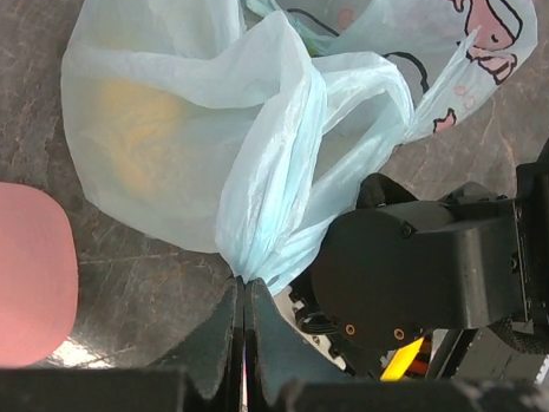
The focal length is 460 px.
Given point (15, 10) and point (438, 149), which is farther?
point (438, 149)

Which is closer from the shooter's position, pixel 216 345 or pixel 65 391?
pixel 65 391

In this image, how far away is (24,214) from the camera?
33.2 centimetres

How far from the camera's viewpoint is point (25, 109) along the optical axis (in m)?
0.364

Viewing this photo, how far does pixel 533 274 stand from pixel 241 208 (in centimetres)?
13.2

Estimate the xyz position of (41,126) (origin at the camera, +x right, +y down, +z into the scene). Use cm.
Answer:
(-18.9, -6.4, 36.8)

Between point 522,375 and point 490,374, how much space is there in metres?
0.052

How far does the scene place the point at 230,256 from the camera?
0.140 metres

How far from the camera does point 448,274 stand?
0.161 meters

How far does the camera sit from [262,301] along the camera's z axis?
0.120 m

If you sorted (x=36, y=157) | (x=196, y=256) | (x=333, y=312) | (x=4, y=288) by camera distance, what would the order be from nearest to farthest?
1. (x=333, y=312)
2. (x=4, y=288)
3. (x=36, y=157)
4. (x=196, y=256)

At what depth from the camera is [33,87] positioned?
1.204 feet

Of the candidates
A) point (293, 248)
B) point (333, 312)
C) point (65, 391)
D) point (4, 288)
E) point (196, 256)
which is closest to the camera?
point (65, 391)

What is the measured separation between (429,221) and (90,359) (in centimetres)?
31.2

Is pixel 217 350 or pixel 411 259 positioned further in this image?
pixel 411 259

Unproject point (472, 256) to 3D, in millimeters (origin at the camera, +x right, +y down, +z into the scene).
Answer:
(68, 17, 160)

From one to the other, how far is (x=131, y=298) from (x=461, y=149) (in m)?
0.397

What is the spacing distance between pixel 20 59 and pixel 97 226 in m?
0.146

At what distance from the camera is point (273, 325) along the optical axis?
0.102 m

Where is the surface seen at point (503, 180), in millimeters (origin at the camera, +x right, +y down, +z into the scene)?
(274, -31, 570)

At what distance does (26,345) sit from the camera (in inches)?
13.12

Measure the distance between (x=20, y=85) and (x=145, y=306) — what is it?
0.682 feet

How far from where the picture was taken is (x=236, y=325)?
0.103 metres
